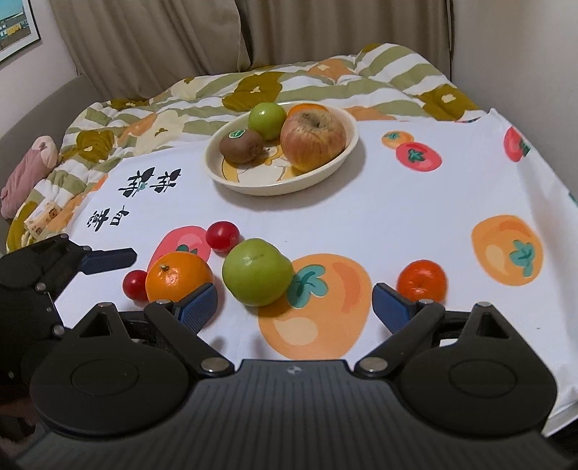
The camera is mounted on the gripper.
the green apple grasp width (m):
0.051
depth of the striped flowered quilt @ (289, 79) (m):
0.867
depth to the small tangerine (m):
0.172
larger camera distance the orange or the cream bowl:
cream bowl
